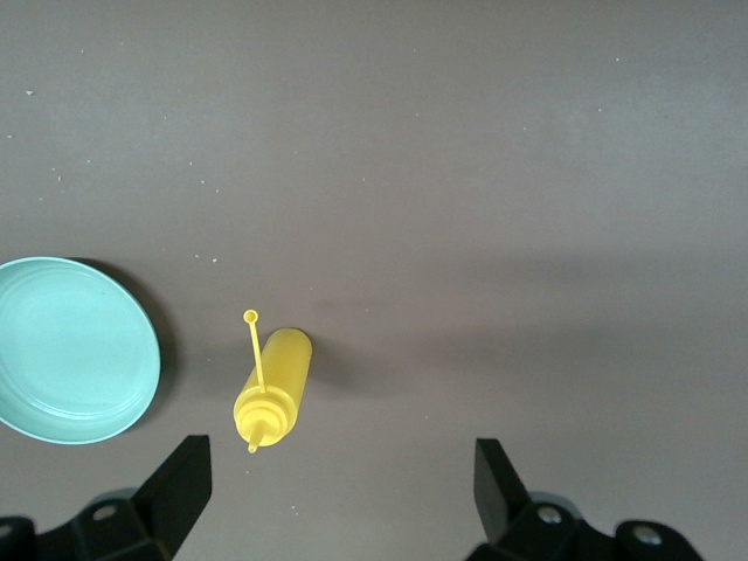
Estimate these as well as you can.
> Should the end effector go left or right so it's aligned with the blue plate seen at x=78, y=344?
left
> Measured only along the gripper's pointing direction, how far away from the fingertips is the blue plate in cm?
approximately 30.1 cm
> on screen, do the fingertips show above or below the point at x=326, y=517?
above
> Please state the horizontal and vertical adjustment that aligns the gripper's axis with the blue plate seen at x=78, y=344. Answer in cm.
left 29.5 cm, then down 3.9 cm
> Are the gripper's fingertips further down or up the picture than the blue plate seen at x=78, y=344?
down
